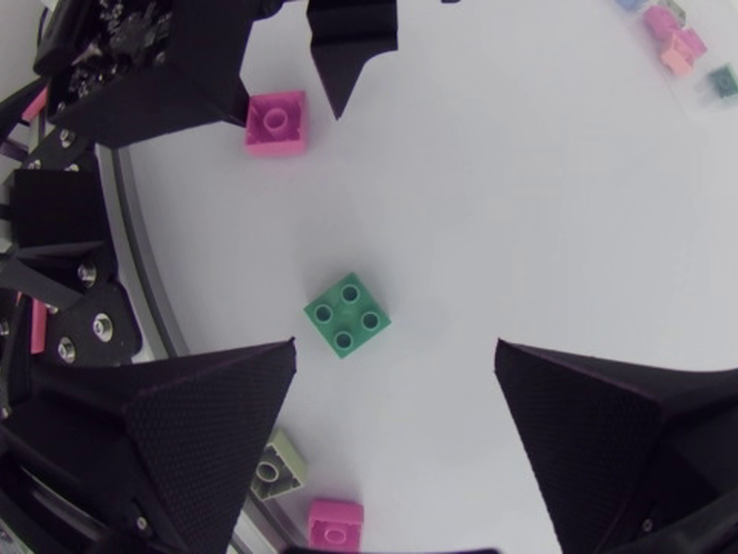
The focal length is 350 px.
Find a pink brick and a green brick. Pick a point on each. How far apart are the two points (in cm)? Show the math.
Pink brick: at (279, 110), depth ≈ 16.8 cm
Green brick: at (343, 313), depth ≈ 16.6 cm
Gap across the image ≈ 11.3 cm
Depth gap = 16.8 − 16.6 = 0.2 cm
Total distance = √(gap across the image² + depth gap²) = √(11.3² + 0.2²) = 11.3 cm
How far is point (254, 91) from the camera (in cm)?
18.6
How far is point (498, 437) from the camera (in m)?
0.188
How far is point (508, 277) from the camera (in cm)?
19.3
